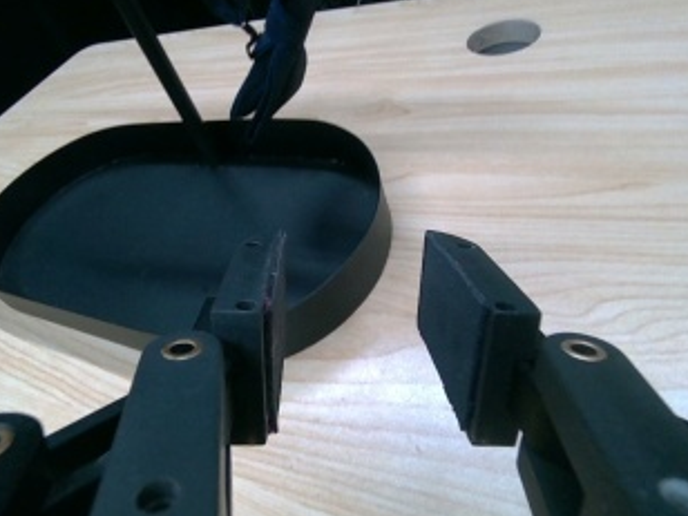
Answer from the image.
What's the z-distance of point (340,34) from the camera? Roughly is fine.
around 43 cm

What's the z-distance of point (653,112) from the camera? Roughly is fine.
around 26 cm

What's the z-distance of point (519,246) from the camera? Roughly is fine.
around 23 cm

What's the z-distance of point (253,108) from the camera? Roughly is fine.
around 24 cm

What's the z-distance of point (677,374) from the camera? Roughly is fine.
around 18 cm

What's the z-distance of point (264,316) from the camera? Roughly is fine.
around 8 cm

